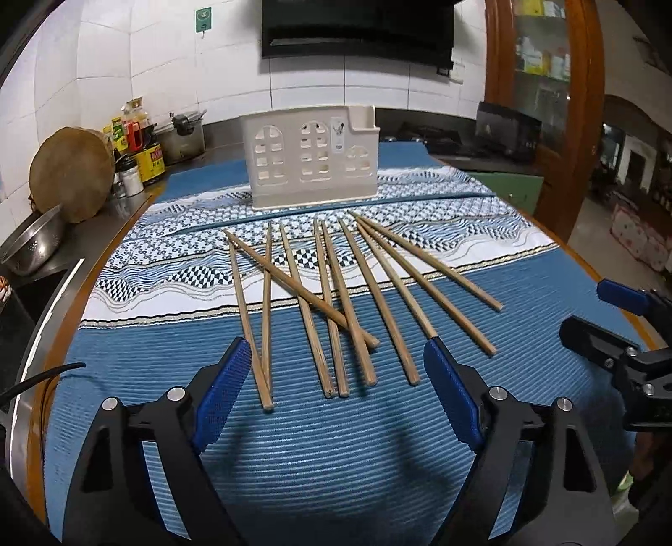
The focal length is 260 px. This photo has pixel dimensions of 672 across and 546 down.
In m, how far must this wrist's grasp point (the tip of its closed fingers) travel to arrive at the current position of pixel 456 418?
0.073

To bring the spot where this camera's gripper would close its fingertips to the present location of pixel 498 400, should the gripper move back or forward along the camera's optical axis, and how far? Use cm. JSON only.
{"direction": "back", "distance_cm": 6.6}

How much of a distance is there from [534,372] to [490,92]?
1577mm

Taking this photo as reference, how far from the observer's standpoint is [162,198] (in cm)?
45.4

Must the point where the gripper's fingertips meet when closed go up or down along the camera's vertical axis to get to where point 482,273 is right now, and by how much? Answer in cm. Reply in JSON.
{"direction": "up", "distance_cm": 3.3}

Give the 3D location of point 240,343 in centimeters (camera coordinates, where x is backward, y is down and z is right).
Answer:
(-10.4, 3.1, -4.2)

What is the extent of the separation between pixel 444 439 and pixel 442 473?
2.4cm

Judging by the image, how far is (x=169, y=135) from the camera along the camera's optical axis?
68.6cm

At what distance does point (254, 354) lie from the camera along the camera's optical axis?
17.8cm

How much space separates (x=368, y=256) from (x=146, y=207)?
0.529m

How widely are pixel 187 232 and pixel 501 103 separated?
159.5 centimetres

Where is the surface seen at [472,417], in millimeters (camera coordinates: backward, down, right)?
(-62, 44, 41)

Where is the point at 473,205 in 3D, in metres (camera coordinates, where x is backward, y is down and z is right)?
(-0.382, -0.111, 0.225)

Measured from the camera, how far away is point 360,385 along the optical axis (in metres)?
0.166

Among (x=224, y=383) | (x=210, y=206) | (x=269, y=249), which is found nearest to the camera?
(x=224, y=383)

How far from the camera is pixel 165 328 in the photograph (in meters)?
0.198

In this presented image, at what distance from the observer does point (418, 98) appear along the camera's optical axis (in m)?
1.044

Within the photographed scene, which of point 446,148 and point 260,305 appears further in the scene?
point 446,148

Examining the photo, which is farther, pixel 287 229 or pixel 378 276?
pixel 287 229

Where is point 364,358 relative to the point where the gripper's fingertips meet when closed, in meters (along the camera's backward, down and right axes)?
(-0.030, 0.021, 0.017)

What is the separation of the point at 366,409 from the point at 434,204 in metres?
0.327

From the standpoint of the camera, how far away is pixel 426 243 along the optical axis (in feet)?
0.947

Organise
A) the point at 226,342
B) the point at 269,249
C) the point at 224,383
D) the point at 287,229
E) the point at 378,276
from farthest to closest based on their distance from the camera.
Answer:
the point at 287,229
the point at 269,249
the point at 378,276
the point at 226,342
the point at 224,383

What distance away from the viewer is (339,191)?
36.6 cm

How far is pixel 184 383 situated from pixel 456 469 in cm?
19.9

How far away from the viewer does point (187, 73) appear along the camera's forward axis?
71.5 cm

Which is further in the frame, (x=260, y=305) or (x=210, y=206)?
(x=210, y=206)
